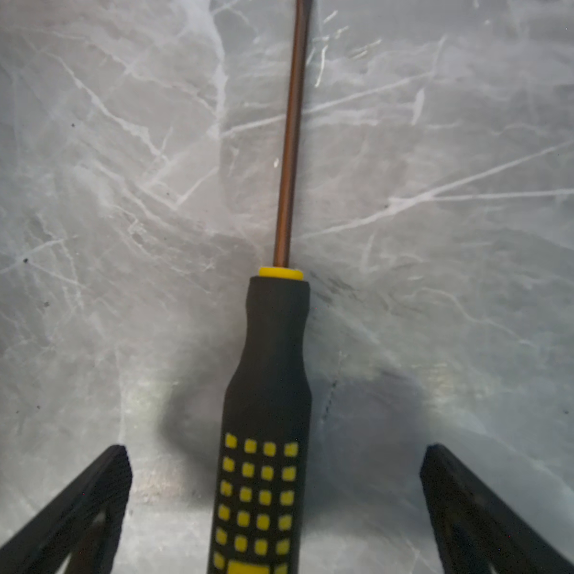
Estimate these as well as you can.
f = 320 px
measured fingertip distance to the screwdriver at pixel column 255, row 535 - 17mm.
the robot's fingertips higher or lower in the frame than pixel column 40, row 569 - Higher.
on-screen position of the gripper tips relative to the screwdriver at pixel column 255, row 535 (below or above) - Above.
